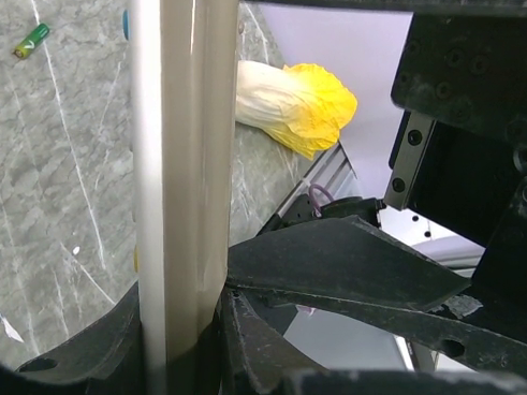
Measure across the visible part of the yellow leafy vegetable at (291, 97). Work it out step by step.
Real size ≈ 10.8 cm
Edges: (271, 135), (308, 65)
Size in the image = √((308 − 271)² + (135 − 65)²) = 79 px
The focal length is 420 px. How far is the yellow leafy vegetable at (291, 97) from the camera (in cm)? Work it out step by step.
Distance from the camera = focal length × real size / size in the image = 420 × 10.8 / 79 = 57.4 cm
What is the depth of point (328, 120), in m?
0.579
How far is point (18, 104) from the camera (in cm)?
36.4
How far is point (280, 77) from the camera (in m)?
0.536
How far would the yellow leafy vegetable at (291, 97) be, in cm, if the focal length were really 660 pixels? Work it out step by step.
Distance from the camera = focal length × real size / size in the image = 660 × 10.8 / 79 = 90.2 cm
